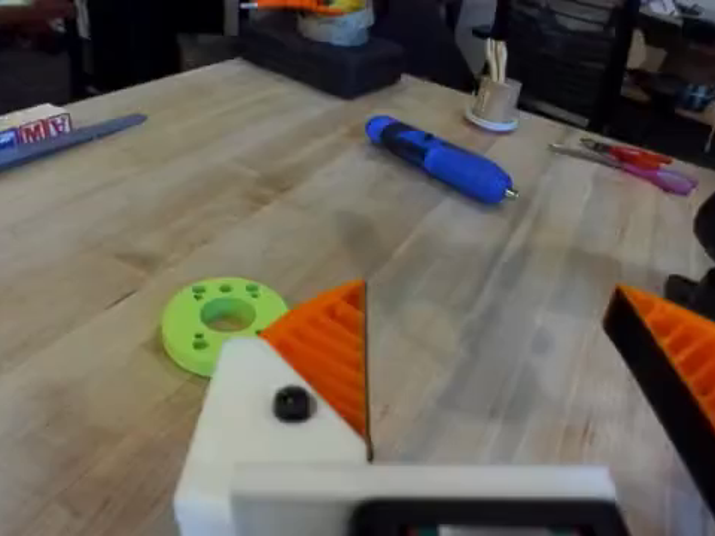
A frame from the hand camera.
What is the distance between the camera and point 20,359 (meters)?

About 0.345m

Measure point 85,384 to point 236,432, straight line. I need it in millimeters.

About 238mm

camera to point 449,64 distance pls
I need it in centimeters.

About 157.5cm

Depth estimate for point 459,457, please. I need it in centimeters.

About 33.7cm

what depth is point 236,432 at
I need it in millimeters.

About 145mm

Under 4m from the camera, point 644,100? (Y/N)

Y

